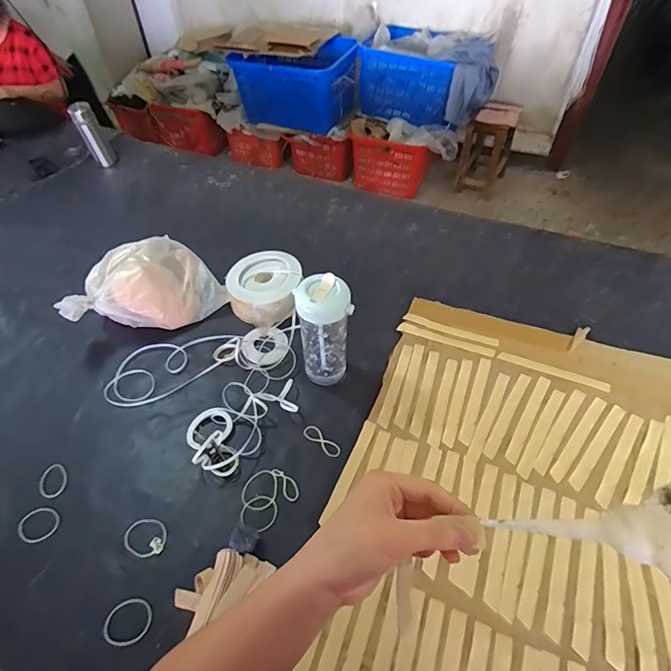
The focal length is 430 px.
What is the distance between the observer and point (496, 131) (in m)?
2.180

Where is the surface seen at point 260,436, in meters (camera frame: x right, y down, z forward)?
(-0.125, 0.167, 0.719)

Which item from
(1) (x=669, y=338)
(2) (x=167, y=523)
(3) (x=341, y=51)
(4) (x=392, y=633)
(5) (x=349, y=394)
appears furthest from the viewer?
(3) (x=341, y=51)

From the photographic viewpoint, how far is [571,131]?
237.7cm

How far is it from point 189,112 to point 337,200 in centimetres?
186.6

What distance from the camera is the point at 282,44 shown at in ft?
7.372

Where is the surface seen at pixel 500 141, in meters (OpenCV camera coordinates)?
(0.838, -0.987, 2.203)

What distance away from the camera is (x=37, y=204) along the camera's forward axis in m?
1.223

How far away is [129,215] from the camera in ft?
4.092

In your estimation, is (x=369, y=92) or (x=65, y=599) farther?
(x=369, y=92)

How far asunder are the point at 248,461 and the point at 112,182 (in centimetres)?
106.8

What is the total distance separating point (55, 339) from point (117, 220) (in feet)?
1.730

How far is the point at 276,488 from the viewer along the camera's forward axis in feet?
2.191

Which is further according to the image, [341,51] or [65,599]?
[341,51]

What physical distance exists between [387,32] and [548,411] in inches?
90.58

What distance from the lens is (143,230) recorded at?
120.8 cm

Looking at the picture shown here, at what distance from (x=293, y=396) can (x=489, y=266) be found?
0.550m

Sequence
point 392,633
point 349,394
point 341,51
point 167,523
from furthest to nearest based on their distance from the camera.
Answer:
point 341,51
point 349,394
point 167,523
point 392,633

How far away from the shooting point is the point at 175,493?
66.0 cm

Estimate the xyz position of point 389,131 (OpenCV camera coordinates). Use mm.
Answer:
(279, -1054, 2217)

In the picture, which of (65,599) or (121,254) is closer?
(65,599)

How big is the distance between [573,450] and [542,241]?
1.889 feet

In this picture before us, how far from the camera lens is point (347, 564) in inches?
10.91
